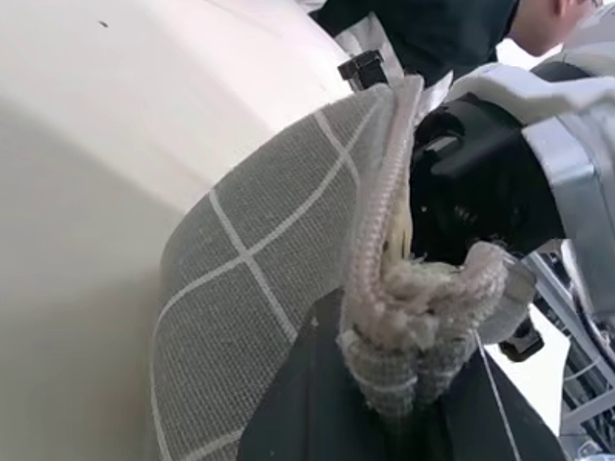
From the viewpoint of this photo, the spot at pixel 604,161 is 11.9 cm away.
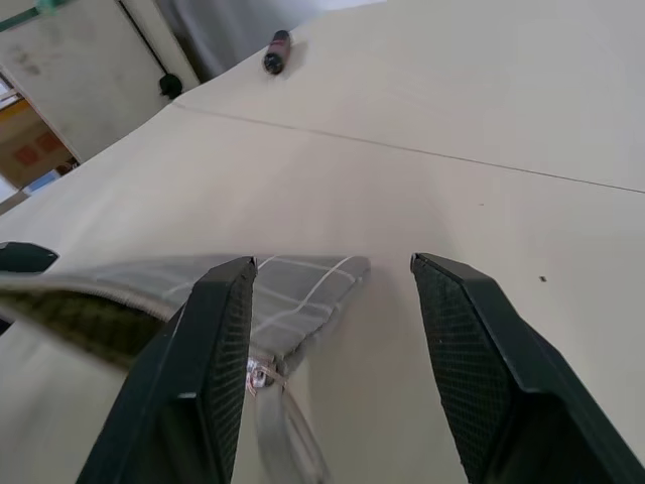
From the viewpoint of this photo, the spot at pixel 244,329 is 8.3 cm away.
